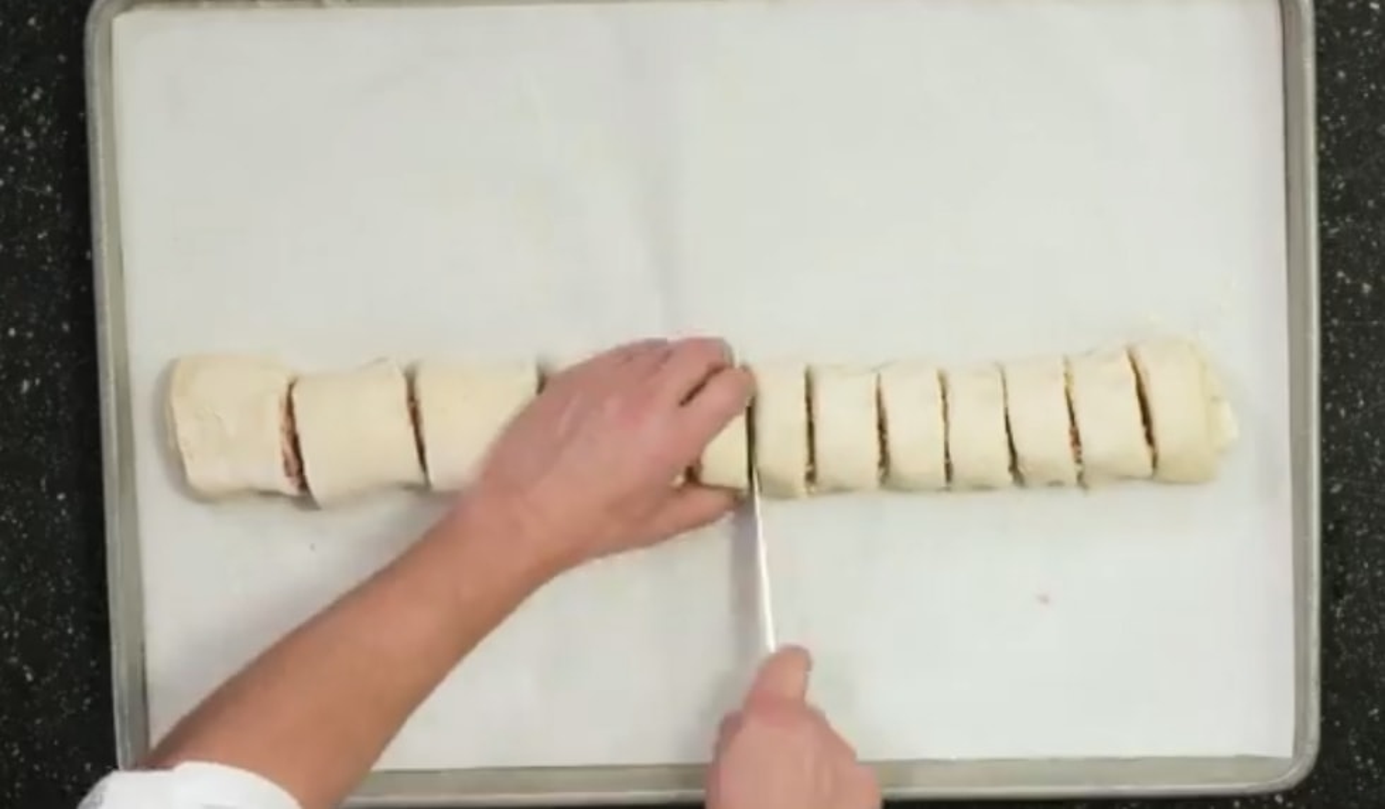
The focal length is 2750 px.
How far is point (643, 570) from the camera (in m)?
1.516
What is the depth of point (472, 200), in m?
1.513
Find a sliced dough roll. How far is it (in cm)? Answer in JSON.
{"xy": [233, 425], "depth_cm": 148.1}
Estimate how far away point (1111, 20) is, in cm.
150.0
